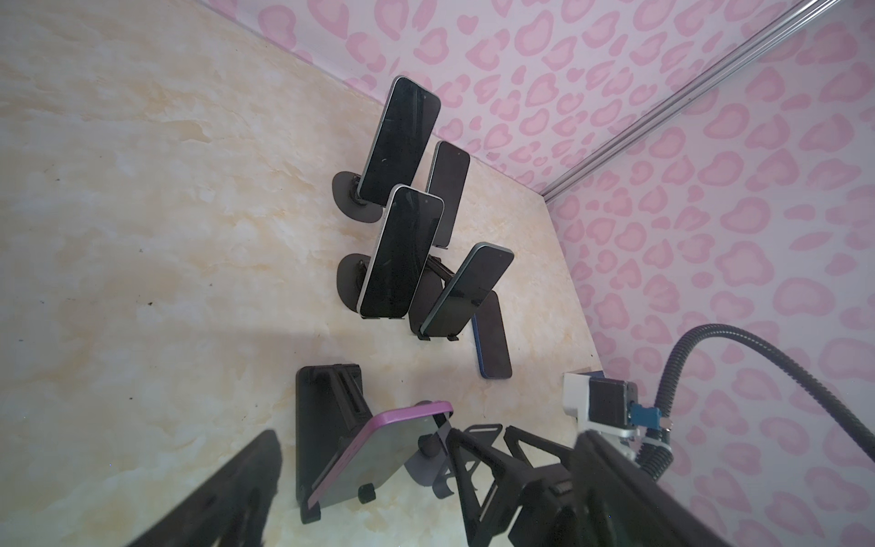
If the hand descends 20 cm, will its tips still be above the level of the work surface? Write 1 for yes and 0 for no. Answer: 1
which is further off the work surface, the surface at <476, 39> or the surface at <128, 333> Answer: surface at <476, 39>
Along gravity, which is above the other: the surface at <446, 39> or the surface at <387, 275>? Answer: surface at <446, 39>
